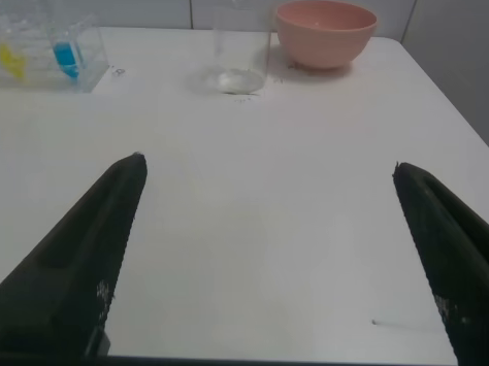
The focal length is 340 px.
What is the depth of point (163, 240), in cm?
26.8
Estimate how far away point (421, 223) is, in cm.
10.3
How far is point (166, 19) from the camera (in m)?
0.623
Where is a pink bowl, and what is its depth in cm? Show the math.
Position in the image: (319, 32)
Edges: (278, 34), (371, 34)
Size in pixels = 371 − 278 = 93 px
Actual size ≈ 12.7 cm
Distance = focal length × actual size / size in pixels = 340 × 12.7 / 93 = 46.4 cm
